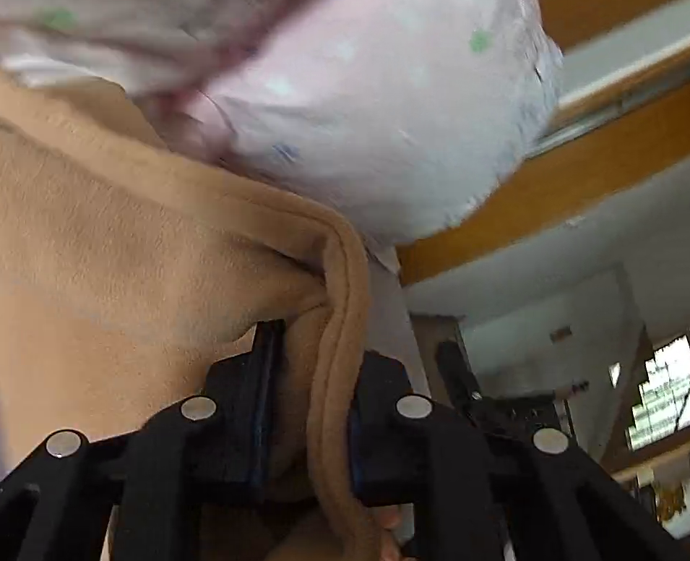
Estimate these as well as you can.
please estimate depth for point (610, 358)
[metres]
It's roughly 3.417 m from the lens.

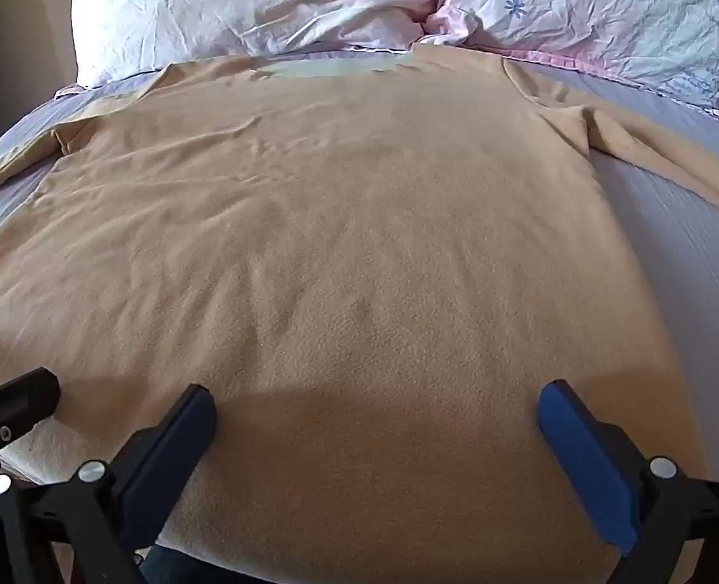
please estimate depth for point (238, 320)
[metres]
It's roughly 0.134 m from the lens.

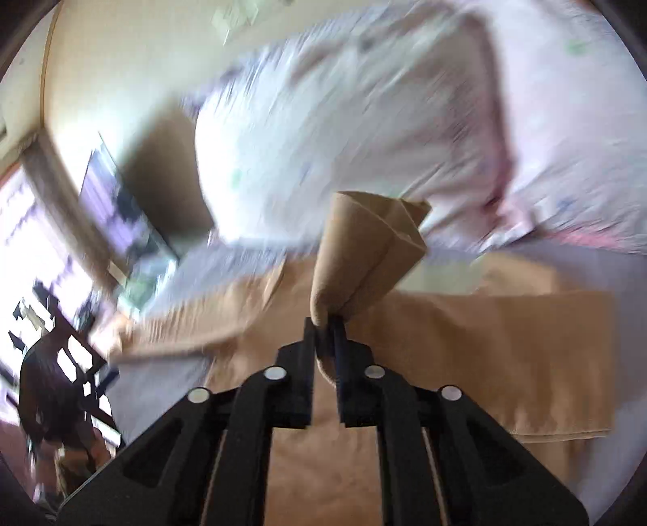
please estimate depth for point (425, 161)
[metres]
It's roughly 0.258 m from the lens.

